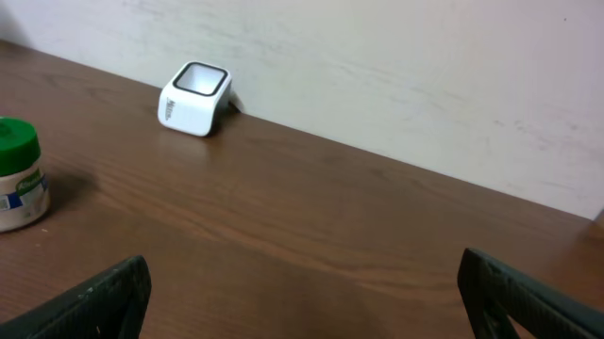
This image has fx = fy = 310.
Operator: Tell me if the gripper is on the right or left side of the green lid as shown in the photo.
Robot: right
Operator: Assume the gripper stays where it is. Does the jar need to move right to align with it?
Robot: yes
